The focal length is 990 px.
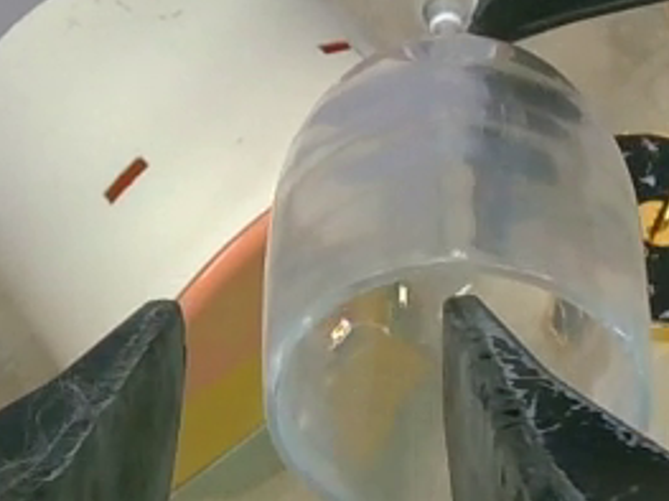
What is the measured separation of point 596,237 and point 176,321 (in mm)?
91

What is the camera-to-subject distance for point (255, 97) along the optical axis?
0.418m

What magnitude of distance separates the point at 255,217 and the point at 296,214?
177 mm

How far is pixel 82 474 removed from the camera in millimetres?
95

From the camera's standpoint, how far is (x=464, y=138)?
0.204 meters

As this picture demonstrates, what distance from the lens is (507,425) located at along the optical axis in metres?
0.096

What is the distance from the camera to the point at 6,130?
445mm

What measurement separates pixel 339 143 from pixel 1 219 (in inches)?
11.24

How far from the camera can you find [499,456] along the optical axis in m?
0.097

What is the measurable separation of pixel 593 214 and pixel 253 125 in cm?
23.1

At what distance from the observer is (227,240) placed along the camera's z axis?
38.7 cm

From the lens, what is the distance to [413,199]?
19.4cm

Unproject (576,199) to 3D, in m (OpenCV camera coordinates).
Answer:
(0.049, -0.010, 0.199)

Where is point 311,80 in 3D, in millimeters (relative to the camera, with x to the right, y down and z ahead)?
(-10, -74, 426)

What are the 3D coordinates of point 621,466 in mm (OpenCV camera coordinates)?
(24, 18, 84)

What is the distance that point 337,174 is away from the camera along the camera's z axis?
8.26 inches
